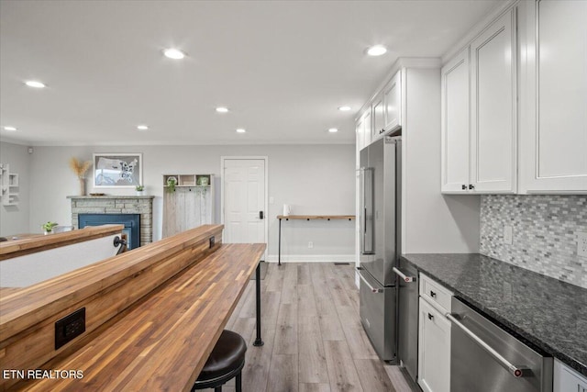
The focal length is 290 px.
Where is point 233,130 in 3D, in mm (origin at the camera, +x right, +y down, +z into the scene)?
(-982, -1064, 4680)

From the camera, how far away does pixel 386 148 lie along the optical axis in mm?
2191

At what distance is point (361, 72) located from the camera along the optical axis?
2420 mm

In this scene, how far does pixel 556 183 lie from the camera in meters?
1.23

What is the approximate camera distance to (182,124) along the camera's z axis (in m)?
4.25

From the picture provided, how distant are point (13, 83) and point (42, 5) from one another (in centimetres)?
162

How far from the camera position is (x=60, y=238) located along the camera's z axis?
1890 mm

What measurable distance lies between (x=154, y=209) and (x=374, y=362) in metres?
4.85

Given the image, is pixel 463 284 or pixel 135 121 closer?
pixel 463 284

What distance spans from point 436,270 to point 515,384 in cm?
75

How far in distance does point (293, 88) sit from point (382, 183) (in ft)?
4.28

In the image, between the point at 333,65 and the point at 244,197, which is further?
the point at 244,197

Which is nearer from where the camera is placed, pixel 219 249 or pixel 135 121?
pixel 219 249

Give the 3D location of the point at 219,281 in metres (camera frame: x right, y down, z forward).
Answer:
(-0.42, 0.48, 1.62)

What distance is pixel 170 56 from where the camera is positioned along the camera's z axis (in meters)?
2.12

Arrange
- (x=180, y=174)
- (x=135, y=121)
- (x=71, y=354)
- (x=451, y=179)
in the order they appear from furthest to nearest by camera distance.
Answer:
(x=180, y=174)
(x=135, y=121)
(x=451, y=179)
(x=71, y=354)

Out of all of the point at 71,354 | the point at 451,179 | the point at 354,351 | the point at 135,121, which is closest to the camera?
the point at 71,354

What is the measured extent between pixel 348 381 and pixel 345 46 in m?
2.39

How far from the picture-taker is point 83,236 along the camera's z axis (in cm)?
213

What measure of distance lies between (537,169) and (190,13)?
1970 millimetres

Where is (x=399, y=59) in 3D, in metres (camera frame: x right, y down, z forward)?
(0.81, -1.04, 2.18)

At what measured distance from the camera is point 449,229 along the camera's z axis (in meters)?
2.18

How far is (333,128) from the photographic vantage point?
450 centimetres
